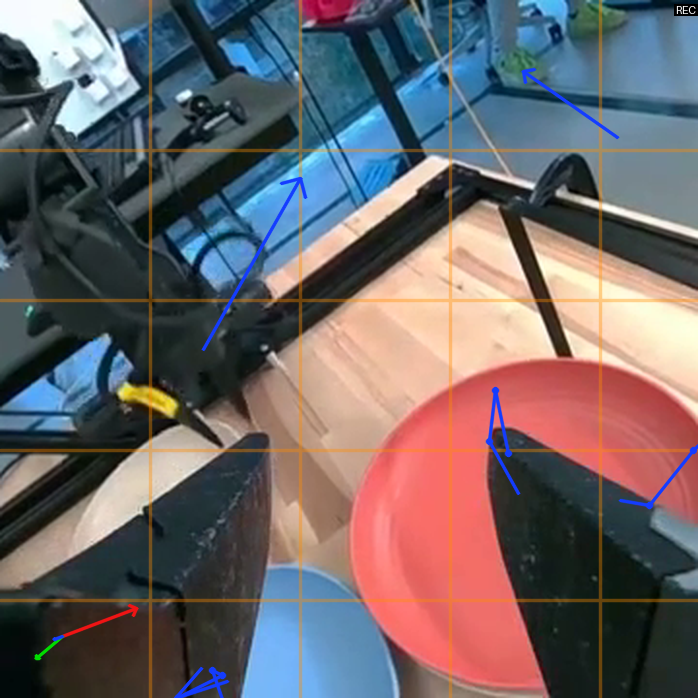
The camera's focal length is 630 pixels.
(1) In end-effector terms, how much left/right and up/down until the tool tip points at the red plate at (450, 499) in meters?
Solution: About 0.066 m to the right and 0.162 m down.
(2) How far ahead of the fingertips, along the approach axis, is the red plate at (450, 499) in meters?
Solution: 0.231 m or so.
